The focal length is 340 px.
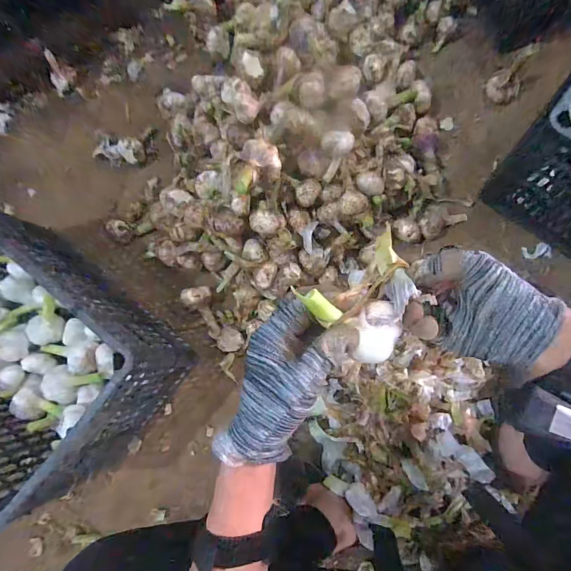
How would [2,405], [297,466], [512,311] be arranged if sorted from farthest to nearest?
[2,405] > [297,466] > [512,311]

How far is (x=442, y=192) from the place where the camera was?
66.5 cm

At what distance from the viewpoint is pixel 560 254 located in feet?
1.92

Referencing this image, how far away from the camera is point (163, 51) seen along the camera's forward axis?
2.625 feet

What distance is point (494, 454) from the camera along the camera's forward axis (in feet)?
1.66

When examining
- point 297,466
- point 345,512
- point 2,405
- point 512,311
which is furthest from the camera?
point 2,405

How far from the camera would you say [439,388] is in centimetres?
55.6

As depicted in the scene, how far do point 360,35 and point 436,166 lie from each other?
280mm

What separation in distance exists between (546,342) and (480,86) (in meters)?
0.67

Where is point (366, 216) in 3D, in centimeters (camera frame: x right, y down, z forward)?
(13.7, -11.3, 55.9)

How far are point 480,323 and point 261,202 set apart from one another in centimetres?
41.3

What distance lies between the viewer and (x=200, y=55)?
78.5 centimetres

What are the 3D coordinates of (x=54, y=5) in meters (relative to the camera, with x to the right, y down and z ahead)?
(-0.449, -0.546, 0.740)

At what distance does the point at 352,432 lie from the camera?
1.910 ft

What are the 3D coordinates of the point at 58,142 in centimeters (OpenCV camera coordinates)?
(-55.8, -34.9, 90.9)

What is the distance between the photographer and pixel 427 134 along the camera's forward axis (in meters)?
0.63

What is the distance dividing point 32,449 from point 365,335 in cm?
68.0

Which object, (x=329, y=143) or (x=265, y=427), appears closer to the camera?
(x=265, y=427)

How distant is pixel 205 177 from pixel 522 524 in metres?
0.75

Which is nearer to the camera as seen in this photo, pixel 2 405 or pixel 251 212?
pixel 251 212

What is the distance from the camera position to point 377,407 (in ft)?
1.82

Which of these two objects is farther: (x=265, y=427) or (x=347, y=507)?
(x=347, y=507)

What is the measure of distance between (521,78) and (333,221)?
460 millimetres
